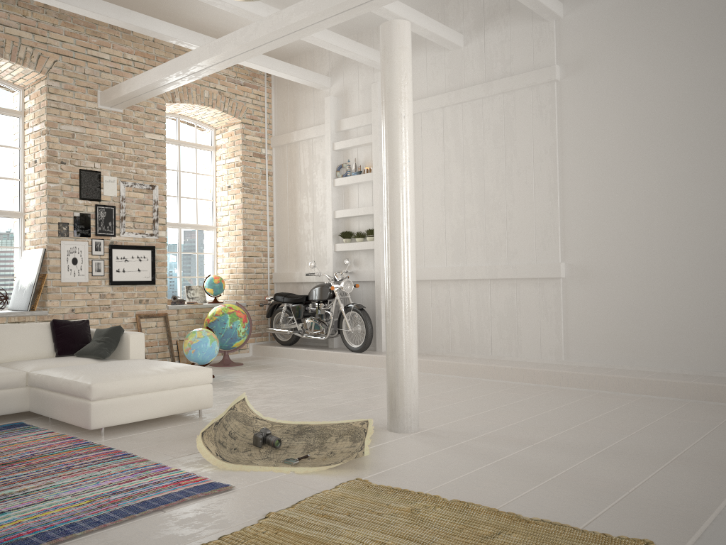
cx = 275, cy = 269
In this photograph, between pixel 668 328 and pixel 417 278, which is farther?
pixel 417 278

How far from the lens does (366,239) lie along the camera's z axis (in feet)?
29.9

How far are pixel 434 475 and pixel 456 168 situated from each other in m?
5.26

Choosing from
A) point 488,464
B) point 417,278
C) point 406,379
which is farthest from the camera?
point 417,278

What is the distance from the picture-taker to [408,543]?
268cm

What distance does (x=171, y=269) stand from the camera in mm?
9819

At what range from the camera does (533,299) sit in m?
7.37

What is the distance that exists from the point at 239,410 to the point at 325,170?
5.32 m

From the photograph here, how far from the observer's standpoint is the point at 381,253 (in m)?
8.74

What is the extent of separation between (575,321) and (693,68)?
2802 millimetres

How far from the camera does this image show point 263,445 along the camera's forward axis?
438 cm

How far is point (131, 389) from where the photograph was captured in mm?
4841

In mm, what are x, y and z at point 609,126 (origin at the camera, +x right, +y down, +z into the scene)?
(3597, -1536, 6817)

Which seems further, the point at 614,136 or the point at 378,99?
the point at 378,99

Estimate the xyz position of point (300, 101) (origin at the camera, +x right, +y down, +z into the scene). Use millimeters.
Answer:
(388, -2675, 10065)

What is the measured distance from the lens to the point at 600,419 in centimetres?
506

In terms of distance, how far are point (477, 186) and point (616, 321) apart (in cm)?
225

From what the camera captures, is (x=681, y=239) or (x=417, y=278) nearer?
(x=681, y=239)

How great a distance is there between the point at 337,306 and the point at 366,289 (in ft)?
1.62

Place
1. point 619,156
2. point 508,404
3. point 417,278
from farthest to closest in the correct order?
point 417,278, point 619,156, point 508,404

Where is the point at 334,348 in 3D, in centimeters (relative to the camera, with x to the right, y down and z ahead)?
(86, 116, 930)

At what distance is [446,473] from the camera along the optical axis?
3.69 metres

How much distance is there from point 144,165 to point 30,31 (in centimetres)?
213
